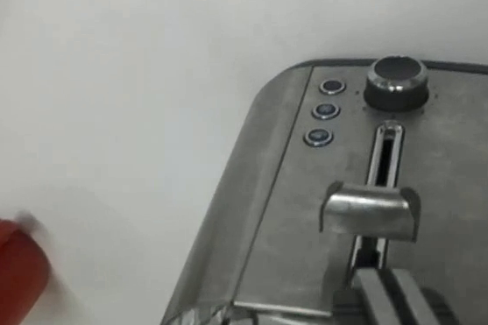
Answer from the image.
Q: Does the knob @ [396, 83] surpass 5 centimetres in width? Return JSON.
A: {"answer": false}
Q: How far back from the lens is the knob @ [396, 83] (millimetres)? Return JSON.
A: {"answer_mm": 279}
